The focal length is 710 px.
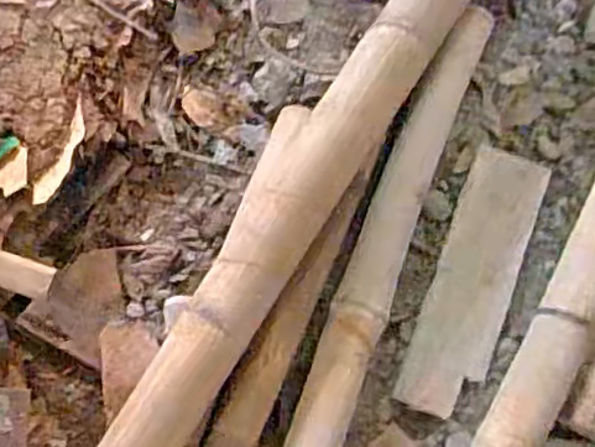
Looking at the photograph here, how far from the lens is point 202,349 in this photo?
30.28 inches

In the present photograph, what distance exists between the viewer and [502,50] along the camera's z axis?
1.13 metres

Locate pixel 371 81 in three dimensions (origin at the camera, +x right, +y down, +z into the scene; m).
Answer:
(0.083, -0.171, 0.907)

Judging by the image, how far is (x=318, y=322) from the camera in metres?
0.88

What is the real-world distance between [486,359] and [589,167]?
12.46 inches

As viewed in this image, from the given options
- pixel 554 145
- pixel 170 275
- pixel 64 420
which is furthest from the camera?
pixel 554 145

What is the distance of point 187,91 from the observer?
1.01 m

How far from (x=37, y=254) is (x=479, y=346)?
1.862 ft

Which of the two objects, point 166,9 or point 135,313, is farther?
point 166,9

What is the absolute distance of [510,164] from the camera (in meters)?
1.04

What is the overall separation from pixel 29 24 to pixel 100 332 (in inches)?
17.28

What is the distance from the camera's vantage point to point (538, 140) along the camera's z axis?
3.581 ft

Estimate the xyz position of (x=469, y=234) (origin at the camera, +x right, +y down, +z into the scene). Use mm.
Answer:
(213, 15, 1006)

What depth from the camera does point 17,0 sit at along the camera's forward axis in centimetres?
94.5

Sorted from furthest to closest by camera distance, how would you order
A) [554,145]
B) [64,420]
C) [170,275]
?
[554,145] → [170,275] → [64,420]

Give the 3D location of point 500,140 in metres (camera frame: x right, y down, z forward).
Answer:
(0.267, -0.114, 1.079)

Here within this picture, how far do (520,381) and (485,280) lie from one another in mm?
143

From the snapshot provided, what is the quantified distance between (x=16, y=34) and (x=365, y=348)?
2.026ft

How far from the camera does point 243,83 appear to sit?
103.4 cm

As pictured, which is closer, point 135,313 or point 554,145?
point 135,313

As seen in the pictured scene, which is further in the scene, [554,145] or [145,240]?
[554,145]

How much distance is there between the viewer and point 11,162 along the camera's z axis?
0.86 metres

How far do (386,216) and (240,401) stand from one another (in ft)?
0.94
